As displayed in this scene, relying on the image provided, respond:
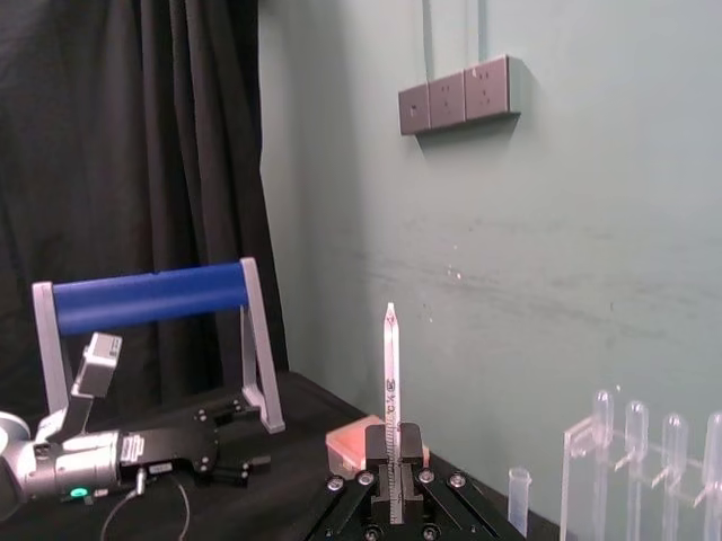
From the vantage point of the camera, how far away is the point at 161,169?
1.096 m

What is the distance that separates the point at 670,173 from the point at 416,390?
70.1cm

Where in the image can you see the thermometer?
(392, 373)

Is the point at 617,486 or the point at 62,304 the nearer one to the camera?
the point at 62,304

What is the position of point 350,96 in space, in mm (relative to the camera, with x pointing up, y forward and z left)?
(445, 1086, 37)

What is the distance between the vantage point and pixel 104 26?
3.666ft

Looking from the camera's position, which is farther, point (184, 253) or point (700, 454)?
point (184, 253)

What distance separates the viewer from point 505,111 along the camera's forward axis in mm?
709

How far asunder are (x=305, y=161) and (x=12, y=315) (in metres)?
0.876

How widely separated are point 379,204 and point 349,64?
0.348 meters

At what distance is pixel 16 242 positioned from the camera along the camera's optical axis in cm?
112.5

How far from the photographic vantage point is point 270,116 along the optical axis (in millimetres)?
1443

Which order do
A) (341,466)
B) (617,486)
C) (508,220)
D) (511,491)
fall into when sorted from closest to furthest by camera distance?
(511,491) < (341,466) < (617,486) < (508,220)

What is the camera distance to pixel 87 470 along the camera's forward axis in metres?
0.423

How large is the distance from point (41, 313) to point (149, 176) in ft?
2.072

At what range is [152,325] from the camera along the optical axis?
1.171 metres

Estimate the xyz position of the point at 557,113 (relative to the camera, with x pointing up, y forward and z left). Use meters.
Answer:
(0.253, 0.677, -0.295)

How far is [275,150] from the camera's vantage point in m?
1.453
